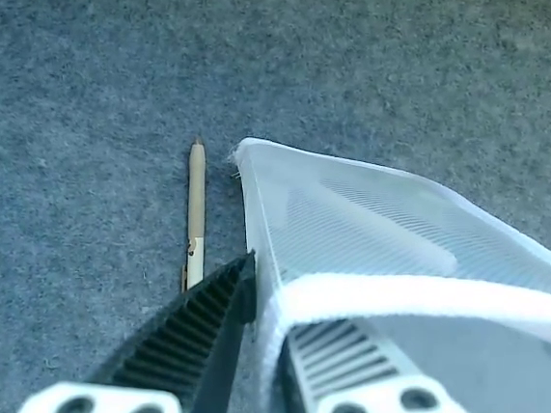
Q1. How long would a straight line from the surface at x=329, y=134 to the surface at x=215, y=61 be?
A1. About 9.7 cm

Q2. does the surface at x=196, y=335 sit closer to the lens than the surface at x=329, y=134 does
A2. Yes

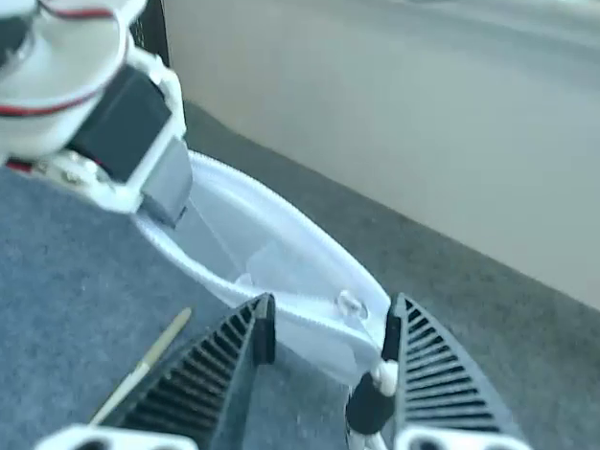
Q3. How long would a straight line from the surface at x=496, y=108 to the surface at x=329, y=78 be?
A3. About 18.5 cm

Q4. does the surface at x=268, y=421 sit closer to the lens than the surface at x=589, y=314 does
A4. Yes

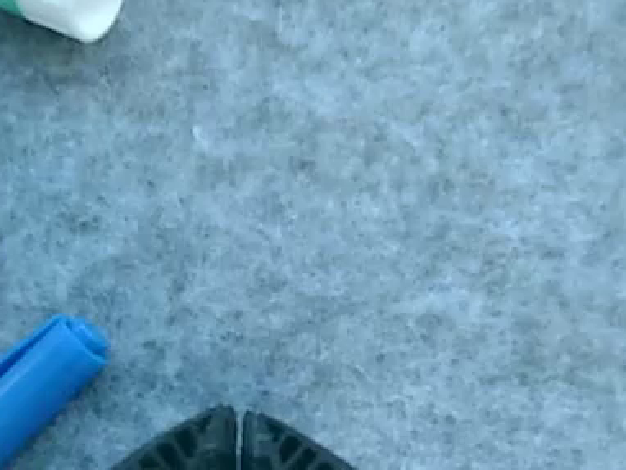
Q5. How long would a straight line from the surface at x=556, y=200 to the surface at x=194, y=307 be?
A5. About 7.2 cm

